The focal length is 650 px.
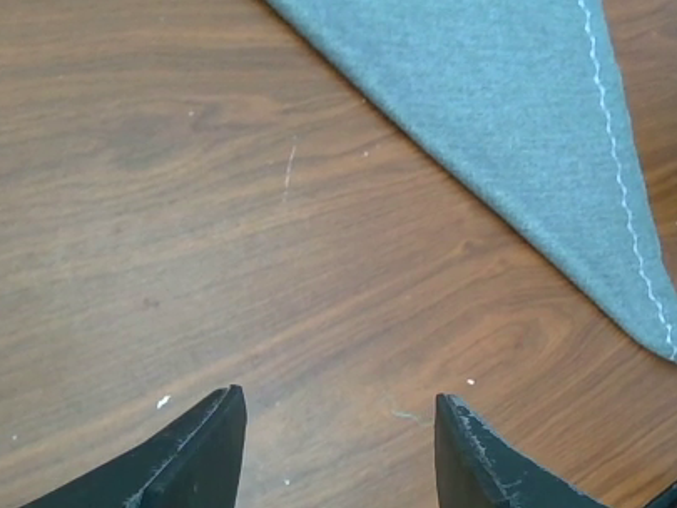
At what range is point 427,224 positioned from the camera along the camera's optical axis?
0.46m

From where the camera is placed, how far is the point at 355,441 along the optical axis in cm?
40.6

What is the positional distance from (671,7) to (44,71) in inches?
23.03

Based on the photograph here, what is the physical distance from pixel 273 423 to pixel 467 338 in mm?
156

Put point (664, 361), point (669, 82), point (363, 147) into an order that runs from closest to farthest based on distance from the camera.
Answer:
point (363, 147) → point (664, 361) → point (669, 82)

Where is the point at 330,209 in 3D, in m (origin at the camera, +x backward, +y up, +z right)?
(-0.427, 0.028, -0.005)

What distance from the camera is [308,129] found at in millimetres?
430

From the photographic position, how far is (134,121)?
380mm

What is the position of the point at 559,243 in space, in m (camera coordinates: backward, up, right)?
(-0.505, 0.008, 0.174)

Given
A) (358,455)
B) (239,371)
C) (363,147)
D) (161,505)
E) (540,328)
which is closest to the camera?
(161,505)

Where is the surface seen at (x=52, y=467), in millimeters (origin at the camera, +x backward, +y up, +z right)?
(-328, -108, -144)

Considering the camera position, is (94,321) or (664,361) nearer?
(94,321)

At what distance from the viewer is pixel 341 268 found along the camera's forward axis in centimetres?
42.3

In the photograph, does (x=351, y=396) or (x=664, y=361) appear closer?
(x=351, y=396)

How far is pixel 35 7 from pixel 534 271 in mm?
372

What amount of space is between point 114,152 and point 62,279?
0.250ft

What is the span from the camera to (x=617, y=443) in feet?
1.68

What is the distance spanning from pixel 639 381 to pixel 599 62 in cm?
28.2

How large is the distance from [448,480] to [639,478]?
490 millimetres

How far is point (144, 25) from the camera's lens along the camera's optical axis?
39.2 centimetres

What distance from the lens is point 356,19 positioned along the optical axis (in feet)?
1.50

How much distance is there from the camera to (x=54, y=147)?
357 millimetres

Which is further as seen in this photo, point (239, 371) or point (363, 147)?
point (363, 147)
